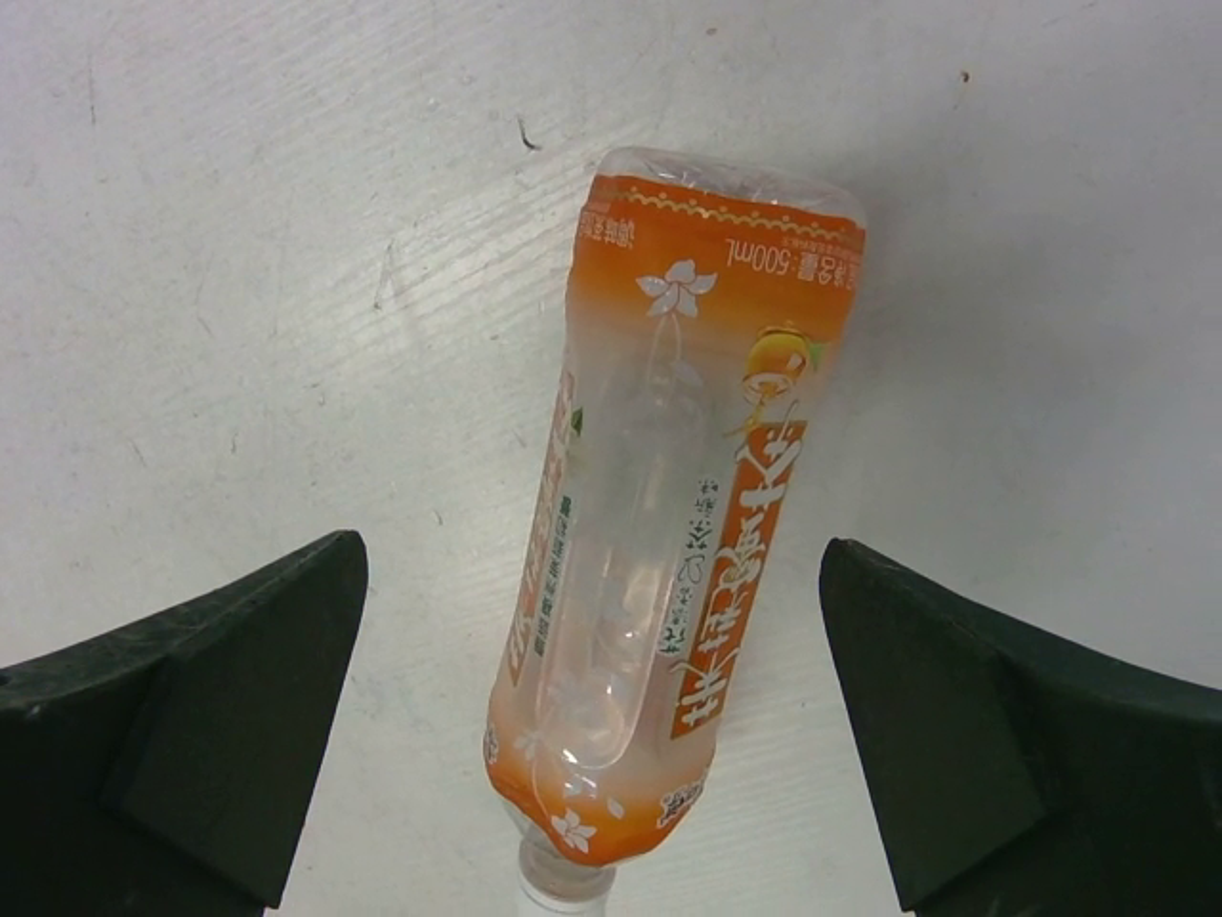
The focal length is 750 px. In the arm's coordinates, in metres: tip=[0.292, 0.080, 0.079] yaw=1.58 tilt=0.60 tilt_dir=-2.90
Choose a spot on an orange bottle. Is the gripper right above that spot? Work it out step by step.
Orange bottle: at (669, 535)
Where the gripper would land: (602, 525)
Error right in the image ~ 0.014 m
Error up in the image ~ -0.002 m
Image right, in the arm's axes = (cos(yaw), sin(yaw)) = (cos(1.58), sin(1.58)) = (-0.009, 1.000)
Image up, in the arm's axes = (-sin(yaw), cos(yaw)) = (-1.000, -0.009)
Move = error right * image right + error up * image up = 0.014 * (-0.009, 1.000) + (-0.002) * (-1.000, -0.009) = (0.002, 0.014) m
Goal = tip + move = (0.292, 0.080) + (0.002, 0.014) = (0.294, 0.094) m
Length of the move = sqrt(0.002**2 + 0.014**2) = 0.014 m
Lined up (within 0.02 m)? 0.014 < 0.02, so yes
